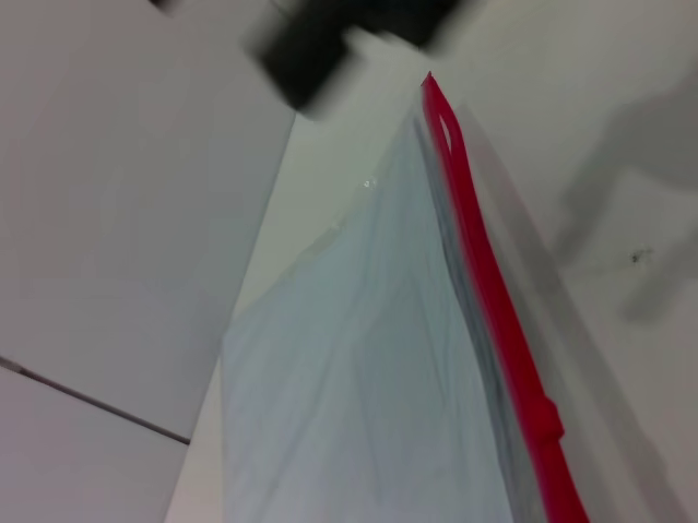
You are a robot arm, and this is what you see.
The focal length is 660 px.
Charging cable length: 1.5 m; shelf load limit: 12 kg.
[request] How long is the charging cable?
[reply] 1.5 m
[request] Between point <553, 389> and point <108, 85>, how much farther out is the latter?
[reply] 18.2 cm
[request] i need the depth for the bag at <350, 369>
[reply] 34.8 cm
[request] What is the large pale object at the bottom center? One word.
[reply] Bag
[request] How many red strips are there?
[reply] There is one red strip.
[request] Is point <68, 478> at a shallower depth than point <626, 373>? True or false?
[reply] false
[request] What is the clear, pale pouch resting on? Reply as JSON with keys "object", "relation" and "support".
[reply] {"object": "pouch", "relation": "on", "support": "white surface"}
